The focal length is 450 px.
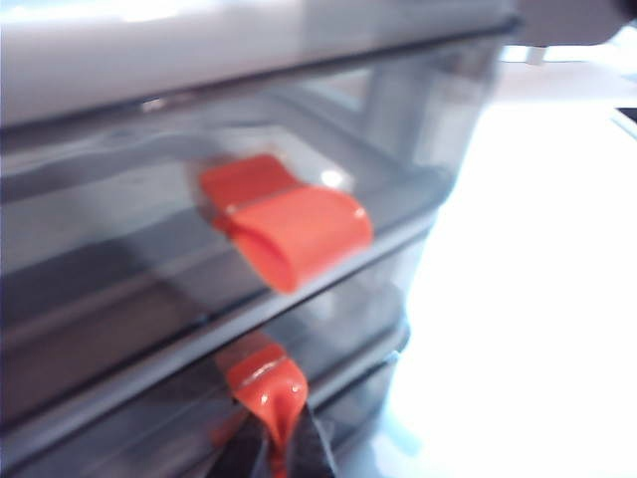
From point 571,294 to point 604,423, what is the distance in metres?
0.069

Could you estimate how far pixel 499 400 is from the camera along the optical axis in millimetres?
178

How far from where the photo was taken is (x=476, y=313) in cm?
21.2

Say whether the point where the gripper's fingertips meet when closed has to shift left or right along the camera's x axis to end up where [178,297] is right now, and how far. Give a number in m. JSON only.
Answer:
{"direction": "left", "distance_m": 0.020}

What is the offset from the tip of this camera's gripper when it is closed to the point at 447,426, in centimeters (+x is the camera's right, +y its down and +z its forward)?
(5.4, 3.1, 7.3)

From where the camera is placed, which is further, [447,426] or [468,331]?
[468,331]

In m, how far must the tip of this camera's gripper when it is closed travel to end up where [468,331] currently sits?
0.130

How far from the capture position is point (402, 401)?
0.174 meters

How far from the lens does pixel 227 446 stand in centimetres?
8.2

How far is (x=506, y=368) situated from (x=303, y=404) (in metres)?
0.120

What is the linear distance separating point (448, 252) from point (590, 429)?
0.337ft

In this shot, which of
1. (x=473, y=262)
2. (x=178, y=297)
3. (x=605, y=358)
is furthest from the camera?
(x=473, y=262)

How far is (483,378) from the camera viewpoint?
18.5 cm

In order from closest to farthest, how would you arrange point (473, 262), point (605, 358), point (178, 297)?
1. point (178, 297)
2. point (605, 358)
3. point (473, 262)

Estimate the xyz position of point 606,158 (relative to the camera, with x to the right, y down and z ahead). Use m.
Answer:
(0.205, -0.060, 0.333)

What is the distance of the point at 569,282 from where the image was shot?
0.231m

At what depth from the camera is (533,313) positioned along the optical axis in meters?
0.214

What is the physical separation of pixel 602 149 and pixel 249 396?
346 mm

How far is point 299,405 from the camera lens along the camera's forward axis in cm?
10.1

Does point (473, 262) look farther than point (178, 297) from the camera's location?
Yes

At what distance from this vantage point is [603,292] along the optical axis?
22.7 cm

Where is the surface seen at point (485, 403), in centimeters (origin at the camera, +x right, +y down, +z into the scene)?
(6.1, 6.3, 17.6)

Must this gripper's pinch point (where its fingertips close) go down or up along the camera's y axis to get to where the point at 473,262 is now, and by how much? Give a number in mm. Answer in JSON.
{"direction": "up", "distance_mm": 26}

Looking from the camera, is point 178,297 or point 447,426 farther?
point 447,426

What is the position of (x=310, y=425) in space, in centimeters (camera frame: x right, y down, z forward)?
(-0.3, 3.5, 8.7)

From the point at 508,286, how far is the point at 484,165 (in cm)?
11.8
